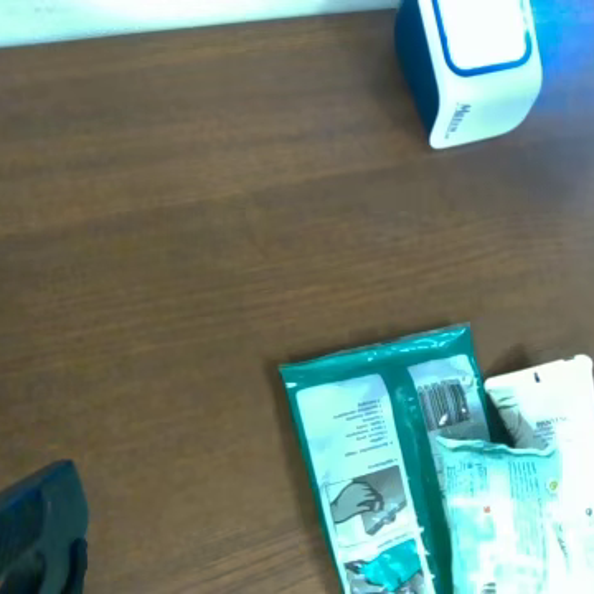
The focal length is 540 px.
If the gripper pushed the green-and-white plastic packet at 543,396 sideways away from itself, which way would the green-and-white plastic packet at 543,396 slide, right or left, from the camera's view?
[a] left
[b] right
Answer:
b
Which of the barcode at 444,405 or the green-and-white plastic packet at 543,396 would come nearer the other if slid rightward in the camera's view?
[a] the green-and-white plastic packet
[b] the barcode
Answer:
b
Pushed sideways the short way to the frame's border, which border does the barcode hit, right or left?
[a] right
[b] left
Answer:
a
